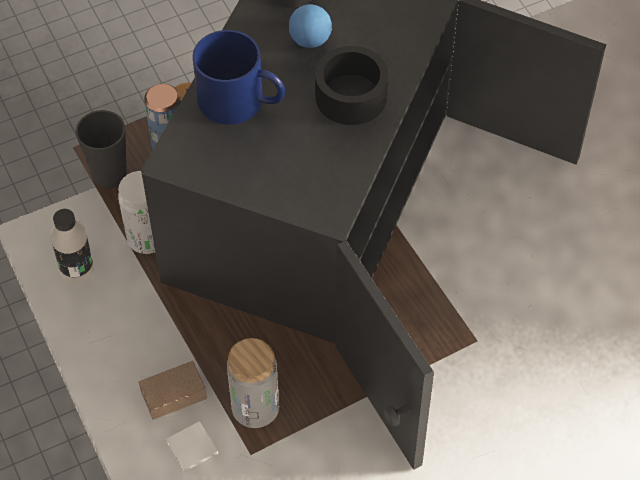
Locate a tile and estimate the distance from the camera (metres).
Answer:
(192, 446), 2.041 metres

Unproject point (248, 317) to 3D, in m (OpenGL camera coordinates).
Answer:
(-0.103, -0.111, -2.161)

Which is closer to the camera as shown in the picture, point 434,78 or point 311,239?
point 311,239

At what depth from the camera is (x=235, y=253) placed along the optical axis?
203.9 cm

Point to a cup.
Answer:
[103,146]

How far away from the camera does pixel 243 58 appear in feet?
6.630

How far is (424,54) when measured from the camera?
81.77 inches

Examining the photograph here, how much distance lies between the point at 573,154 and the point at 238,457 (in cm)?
69.9

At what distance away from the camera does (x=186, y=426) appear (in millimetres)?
2067

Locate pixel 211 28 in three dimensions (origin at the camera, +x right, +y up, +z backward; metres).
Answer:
(-0.257, 0.501, -3.557)

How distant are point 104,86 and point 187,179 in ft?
5.113

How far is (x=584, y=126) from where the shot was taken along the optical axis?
2224 mm

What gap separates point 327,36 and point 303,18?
0.144ft

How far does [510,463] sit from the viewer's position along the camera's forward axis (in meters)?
2.034

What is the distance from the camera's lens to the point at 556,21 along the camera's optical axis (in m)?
2.467

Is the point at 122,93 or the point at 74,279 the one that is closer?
the point at 74,279

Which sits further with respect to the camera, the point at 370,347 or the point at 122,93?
the point at 122,93

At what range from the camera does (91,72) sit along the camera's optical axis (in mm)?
3485

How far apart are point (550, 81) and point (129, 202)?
2.071 feet
